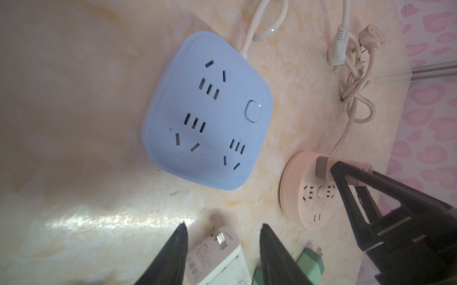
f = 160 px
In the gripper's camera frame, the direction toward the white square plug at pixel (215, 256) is down.
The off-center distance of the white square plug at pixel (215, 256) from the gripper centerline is 0.7 cm left.
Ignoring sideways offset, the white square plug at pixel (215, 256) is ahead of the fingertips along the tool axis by 2.3 cm.
